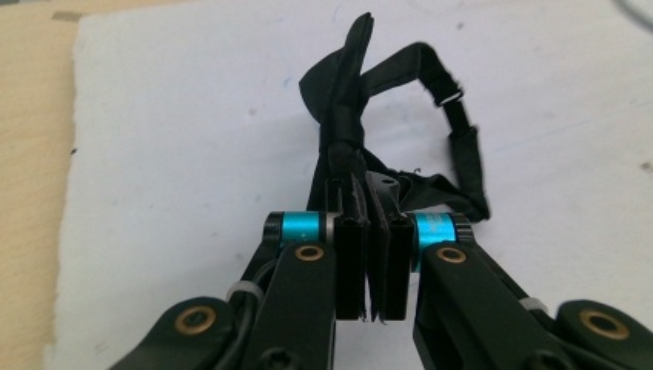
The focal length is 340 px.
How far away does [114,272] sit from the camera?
14.5cm

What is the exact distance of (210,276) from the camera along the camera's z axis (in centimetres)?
14.6

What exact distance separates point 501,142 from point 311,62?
13.1 centimetres

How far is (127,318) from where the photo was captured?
13.5 centimetres

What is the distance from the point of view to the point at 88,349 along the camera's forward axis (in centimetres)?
12.8

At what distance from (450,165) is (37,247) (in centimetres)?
21.6

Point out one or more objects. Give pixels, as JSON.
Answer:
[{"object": "black bow tie", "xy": [362, 145]}]

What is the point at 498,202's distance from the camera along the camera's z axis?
0.173m

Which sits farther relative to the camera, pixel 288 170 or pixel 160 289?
pixel 288 170

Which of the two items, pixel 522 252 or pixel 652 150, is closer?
pixel 522 252

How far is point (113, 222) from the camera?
15.7 centimetres

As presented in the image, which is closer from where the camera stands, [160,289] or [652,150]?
[160,289]

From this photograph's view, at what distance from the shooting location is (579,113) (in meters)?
0.214

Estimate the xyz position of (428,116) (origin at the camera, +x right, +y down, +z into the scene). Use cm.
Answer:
(6.3, -4.2, 20.5)

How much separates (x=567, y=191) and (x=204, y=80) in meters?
0.223

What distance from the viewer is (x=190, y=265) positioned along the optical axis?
14.8cm

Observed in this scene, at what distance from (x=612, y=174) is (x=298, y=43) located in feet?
0.694

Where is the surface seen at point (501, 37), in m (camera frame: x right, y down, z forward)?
(0.135, -0.114, 0.256)
